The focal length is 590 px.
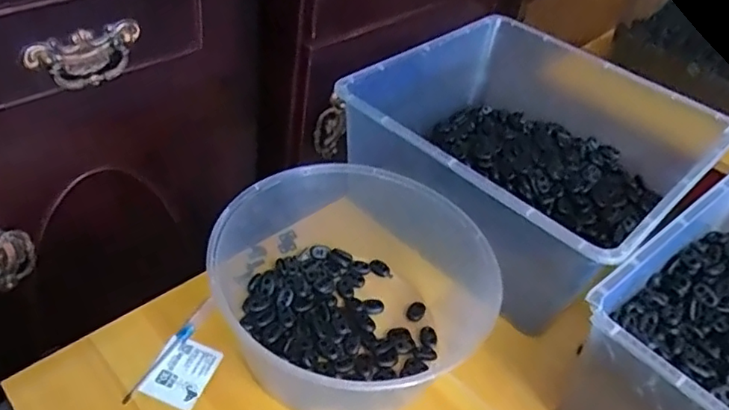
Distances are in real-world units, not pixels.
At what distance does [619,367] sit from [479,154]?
316mm

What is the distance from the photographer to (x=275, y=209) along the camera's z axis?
21.85 inches

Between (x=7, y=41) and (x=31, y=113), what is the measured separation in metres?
0.061

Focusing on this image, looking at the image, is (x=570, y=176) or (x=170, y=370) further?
(x=570, y=176)

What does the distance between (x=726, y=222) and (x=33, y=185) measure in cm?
63.3

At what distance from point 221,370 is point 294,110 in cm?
27.3

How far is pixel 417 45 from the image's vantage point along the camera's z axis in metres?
0.659

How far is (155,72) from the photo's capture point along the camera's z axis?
18.96 inches

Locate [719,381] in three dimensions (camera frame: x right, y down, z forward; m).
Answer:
(0.248, 0.124, 0.445)

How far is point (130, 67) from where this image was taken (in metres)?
0.460

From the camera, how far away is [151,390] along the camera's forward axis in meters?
0.466

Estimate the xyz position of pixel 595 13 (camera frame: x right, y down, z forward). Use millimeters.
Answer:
(597, -499, 1604)

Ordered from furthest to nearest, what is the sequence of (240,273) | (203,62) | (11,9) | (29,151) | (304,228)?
1. (304,228)
2. (240,273)
3. (203,62)
4. (29,151)
5. (11,9)

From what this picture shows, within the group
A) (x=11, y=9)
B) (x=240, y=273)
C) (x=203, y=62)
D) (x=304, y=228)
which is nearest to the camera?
(x=11, y=9)

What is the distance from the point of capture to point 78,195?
524mm

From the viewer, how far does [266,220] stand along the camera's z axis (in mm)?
560

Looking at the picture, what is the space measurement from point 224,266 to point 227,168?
0.360 feet

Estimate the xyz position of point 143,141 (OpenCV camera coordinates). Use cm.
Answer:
(-20.2, -5.8, 52.3)

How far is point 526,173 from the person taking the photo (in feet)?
2.175

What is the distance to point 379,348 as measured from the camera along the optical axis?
521 millimetres

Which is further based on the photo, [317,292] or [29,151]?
[317,292]

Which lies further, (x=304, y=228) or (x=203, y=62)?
(x=304, y=228)

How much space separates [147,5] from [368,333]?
331 millimetres
